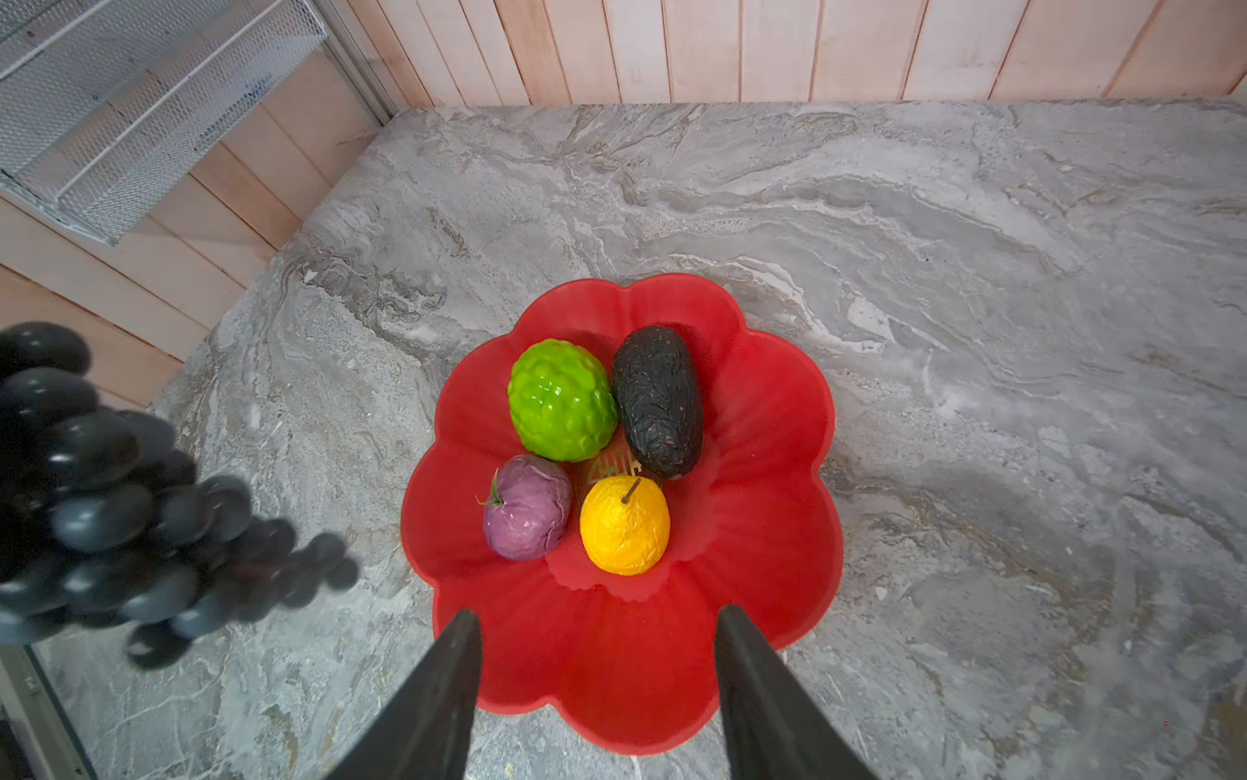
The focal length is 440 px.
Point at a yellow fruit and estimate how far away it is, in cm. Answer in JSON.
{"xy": [625, 525], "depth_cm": 22.2}
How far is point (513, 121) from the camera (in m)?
0.56
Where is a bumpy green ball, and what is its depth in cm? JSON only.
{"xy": [560, 400], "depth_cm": 25.3}
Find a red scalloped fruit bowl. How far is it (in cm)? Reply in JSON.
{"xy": [627, 675], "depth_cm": 21.4}
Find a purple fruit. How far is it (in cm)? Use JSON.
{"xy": [527, 507], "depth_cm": 24.9}
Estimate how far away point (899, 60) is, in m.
0.38
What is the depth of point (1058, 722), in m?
0.19
